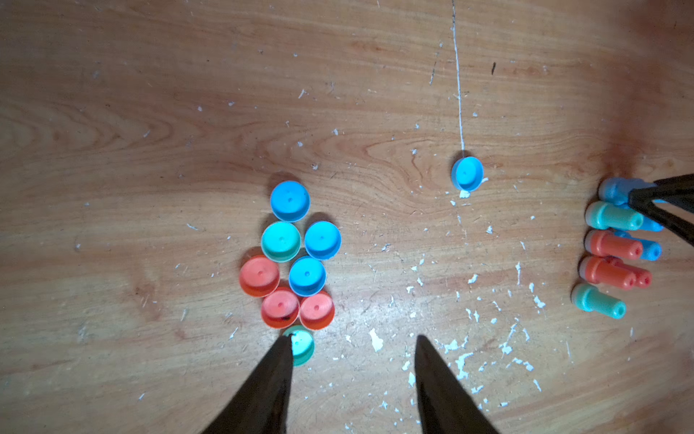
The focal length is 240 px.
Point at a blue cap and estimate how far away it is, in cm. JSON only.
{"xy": [290, 199], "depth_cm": 17.0}
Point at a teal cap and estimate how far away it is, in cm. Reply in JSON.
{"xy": [300, 335], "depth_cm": 18.2}
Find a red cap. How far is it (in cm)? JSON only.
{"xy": [316, 311], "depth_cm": 18.5}
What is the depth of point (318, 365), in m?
0.192
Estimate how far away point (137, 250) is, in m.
0.152
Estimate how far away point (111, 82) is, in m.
0.139
